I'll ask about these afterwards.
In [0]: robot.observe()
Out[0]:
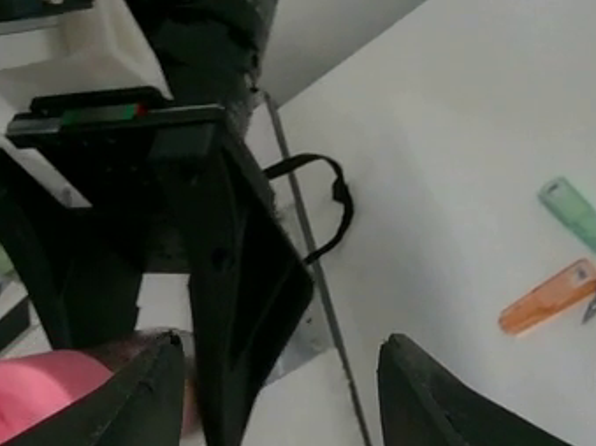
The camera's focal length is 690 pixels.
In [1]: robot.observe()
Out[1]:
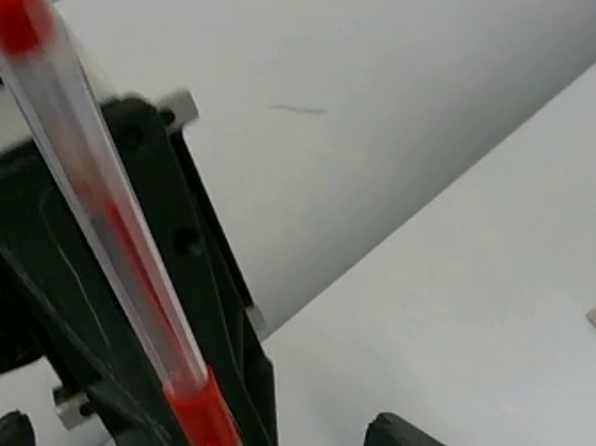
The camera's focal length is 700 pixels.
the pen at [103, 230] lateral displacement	left: 13 millimetres
